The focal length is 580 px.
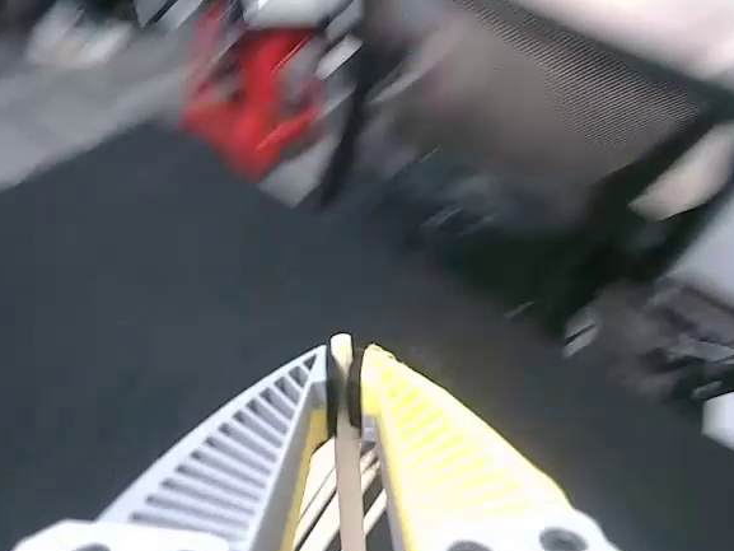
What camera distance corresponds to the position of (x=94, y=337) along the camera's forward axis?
0.438 meters

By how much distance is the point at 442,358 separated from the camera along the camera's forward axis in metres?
0.501

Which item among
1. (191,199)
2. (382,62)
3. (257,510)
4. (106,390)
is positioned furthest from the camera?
(382,62)

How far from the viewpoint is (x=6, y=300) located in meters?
0.439

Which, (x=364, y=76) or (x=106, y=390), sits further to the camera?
(x=364, y=76)

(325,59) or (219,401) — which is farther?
(325,59)

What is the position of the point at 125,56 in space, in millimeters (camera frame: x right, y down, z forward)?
(-771, -698, 1834)

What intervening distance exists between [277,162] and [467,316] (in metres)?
1.074

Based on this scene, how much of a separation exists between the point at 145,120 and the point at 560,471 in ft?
1.692

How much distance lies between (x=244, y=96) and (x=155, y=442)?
44.81 inches

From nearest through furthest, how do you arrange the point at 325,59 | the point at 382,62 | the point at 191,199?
1. the point at 191,199
2. the point at 382,62
3. the point at 325,59

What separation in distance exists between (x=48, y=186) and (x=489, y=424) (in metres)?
0.435

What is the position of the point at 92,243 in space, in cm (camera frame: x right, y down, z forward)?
(-23.2, -2.7, 48.9)

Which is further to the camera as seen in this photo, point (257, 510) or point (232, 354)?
point (232, 354)

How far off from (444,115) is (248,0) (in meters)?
0.706

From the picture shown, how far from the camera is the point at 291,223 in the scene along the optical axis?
0.558 metres

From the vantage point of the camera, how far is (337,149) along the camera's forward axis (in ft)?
2.697

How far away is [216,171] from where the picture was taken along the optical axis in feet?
1.899

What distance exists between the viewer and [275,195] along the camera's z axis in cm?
57.7

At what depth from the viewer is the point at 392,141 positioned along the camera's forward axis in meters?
0.779

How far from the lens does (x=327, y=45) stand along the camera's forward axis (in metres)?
1.303

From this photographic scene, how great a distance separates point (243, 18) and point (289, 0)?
10.9 centimetres

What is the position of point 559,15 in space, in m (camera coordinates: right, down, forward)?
(0.187, -0.252, 0.557)
